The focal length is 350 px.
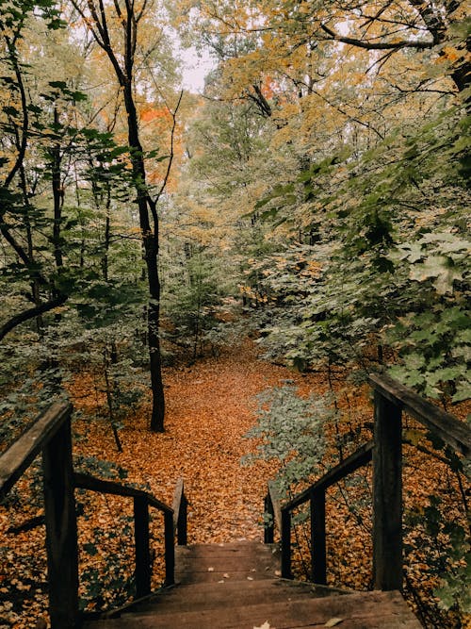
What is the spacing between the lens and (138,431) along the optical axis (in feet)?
34.5

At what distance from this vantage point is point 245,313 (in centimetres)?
2183

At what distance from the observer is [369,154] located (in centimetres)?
219

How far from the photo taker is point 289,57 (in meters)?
4.13

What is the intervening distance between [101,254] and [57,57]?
296 inches

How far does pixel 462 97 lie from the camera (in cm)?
201

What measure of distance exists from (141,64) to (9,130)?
7410 mm

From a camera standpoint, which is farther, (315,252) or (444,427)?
(315,252)

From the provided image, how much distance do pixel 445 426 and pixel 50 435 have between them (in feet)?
5.04

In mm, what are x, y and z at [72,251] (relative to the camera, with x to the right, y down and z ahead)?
(-1816, -701, 3926)

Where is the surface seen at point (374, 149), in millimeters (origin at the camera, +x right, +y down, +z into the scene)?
(883, -1048, 2246)

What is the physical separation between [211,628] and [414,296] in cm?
256

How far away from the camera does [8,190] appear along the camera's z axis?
3404 mm

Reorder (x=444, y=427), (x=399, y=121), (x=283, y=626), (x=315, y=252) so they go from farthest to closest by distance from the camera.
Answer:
(x=315, y=252), (x=399, y=121), (x=283, y=626), (x=444, y=427)

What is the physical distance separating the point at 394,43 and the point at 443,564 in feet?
17.9

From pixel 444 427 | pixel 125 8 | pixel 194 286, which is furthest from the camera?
pixel 194 286

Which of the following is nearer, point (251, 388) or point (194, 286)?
point (251, 388)

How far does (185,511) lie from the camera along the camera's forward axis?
5.55 m

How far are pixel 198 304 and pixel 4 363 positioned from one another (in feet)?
34.8

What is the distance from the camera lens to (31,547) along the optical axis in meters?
5.14

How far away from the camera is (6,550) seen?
186 inches

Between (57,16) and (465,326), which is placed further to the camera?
(57,16)

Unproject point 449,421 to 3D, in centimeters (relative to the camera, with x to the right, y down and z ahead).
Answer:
(79, 39, 130)
